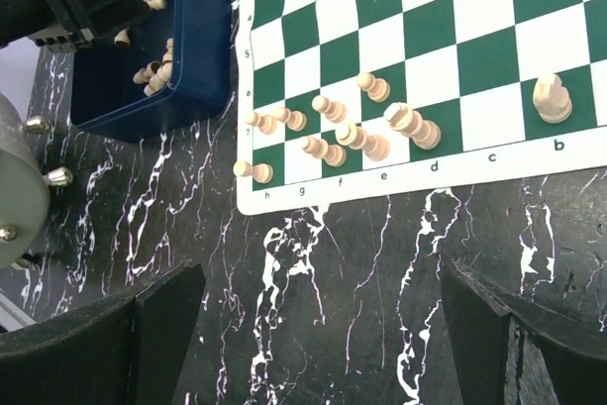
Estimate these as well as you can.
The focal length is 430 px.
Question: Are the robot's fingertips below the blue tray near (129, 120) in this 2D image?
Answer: Yes.

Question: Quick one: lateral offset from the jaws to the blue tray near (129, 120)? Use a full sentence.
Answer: The lateral move that lines the hand up with the blue tray is 198 mm to the left.

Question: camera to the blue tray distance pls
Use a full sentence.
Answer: From where the picture was taken, the blue tray is about 420 mm away.

